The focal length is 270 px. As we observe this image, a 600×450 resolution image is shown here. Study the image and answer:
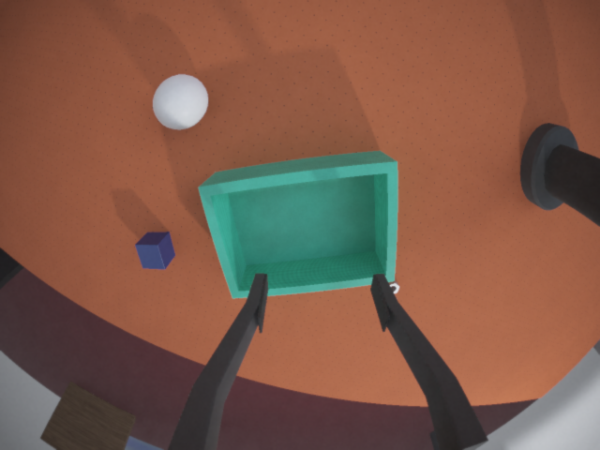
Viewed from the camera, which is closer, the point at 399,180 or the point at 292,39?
the point at 292,39

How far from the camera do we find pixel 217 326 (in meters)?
0.280

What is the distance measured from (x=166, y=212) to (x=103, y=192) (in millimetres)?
74

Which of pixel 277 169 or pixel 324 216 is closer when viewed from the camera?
pixel 277 169

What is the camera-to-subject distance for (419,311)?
0.884ft

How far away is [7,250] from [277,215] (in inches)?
18.06

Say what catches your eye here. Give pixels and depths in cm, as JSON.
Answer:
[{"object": "cube", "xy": [156, 250], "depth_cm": 20.7}, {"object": "ball", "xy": [180, 101], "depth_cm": 14.5}, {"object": "tray", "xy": [305, 222], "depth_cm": 22.0}, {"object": "nut", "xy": [395, 287], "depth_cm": 24.9}]

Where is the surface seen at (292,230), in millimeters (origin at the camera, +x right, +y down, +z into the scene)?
(-7, 4, 223)

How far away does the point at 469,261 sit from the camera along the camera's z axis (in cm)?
24.1

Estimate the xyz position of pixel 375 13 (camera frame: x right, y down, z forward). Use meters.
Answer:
(0.056, -0.156, 0.149)

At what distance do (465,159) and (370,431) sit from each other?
106.43 inches

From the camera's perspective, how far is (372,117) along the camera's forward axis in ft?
0.608

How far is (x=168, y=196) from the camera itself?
213mm

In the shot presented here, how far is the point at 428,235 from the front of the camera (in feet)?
0.748

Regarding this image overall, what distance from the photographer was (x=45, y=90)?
16.0 cm

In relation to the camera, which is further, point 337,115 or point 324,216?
point 324,216

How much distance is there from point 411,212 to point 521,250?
168mm

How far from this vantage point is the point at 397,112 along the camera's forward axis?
0.600 ft
